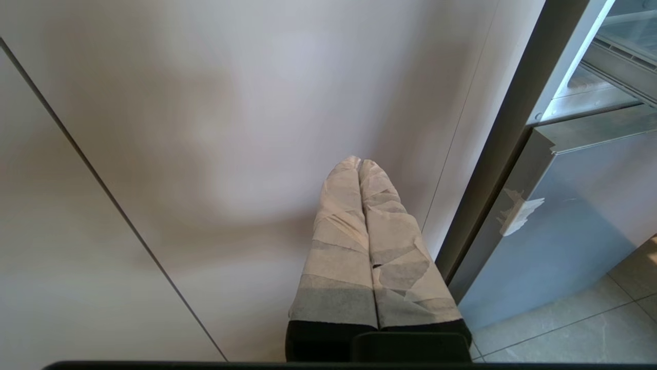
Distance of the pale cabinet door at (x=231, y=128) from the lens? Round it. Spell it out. thirty-eight centimetres
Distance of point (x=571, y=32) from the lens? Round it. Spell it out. forty-one centimetres
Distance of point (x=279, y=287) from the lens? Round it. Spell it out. sixty-seven centimetres
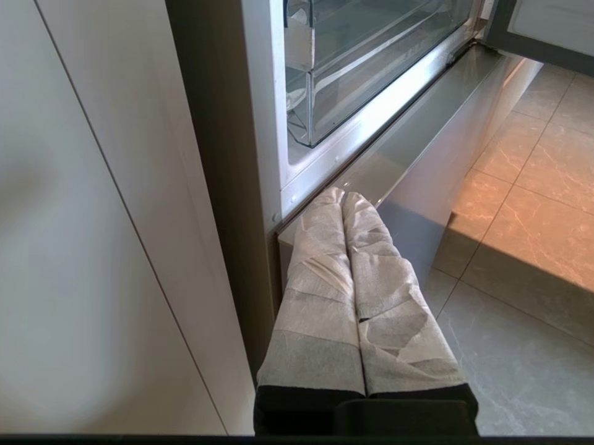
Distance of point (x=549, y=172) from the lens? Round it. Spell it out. one hundred seventy-five centimetres
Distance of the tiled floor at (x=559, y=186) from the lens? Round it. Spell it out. one hundred sixty-nine centimetres
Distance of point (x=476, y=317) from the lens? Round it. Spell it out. one hundred twenty-seven centimetres
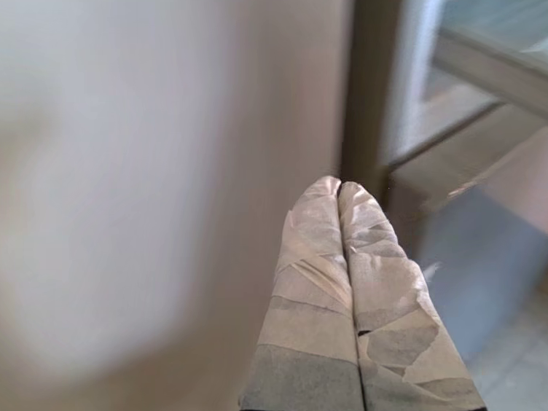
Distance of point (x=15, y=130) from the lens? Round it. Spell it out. twenty-five centimetres
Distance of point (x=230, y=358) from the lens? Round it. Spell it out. fifty-three centimetres
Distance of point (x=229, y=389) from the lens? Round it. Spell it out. fifty-seven centimetres
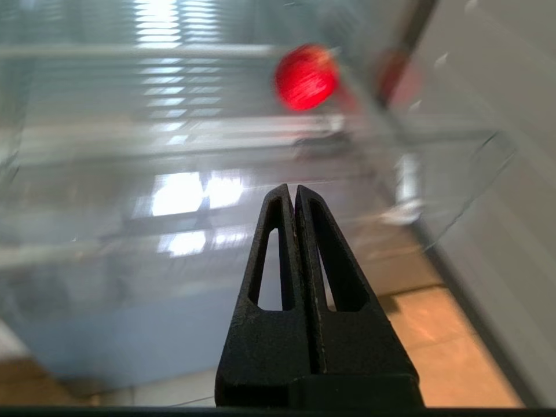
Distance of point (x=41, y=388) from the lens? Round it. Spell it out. ninety-six centimetres
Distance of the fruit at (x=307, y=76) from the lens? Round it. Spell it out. forty-five centimetres
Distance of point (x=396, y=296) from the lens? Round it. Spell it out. one hundred forty centimetres
